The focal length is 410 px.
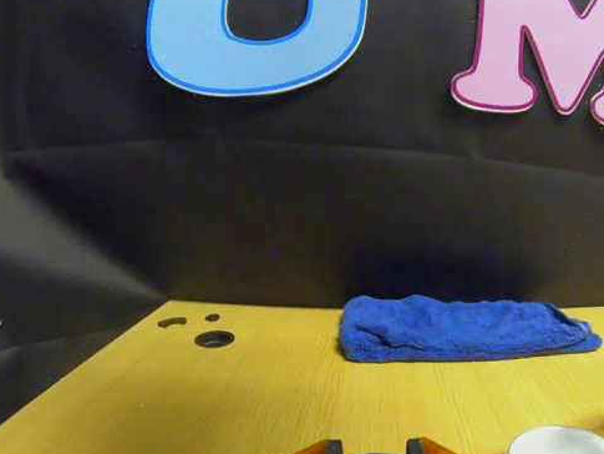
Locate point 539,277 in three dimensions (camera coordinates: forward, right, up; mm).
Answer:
(518, 360, -83)

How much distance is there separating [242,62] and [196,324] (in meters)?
0.411

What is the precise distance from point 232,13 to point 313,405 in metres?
0.512

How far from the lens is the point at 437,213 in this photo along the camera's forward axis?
1.664 feet

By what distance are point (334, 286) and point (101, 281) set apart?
0.377m

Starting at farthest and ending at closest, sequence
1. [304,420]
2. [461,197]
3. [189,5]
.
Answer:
1. [461,197]
2. [189,5]
3. [304,420]

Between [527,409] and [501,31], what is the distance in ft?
1.677

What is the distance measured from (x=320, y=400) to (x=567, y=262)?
17.23 inches

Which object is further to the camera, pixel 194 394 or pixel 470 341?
pixel 470 341

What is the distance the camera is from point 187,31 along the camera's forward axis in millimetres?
423

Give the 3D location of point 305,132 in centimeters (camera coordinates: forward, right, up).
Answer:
(48.6, 0.2, 13.4)

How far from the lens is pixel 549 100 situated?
432 millimetres

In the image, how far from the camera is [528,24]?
0.400 meters

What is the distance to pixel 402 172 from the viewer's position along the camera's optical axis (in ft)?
1.621

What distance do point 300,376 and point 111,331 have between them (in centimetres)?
38.3

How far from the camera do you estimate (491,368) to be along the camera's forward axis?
15.39 inches

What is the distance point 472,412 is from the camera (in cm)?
31.1

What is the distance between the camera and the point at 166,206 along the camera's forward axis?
21.21 inches

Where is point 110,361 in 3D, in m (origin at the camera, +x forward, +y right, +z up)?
(0.432, -0.249, -0.182)

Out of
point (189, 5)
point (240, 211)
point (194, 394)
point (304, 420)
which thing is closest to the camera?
point (304, 420)

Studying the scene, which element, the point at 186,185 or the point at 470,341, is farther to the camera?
the point at 186,185

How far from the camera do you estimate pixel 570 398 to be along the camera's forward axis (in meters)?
0.299
